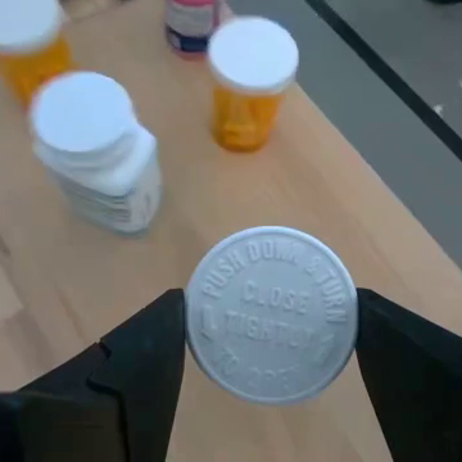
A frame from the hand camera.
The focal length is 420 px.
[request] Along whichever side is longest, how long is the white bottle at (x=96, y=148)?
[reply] 83 mm
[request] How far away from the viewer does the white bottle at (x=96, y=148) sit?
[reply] 161 mm
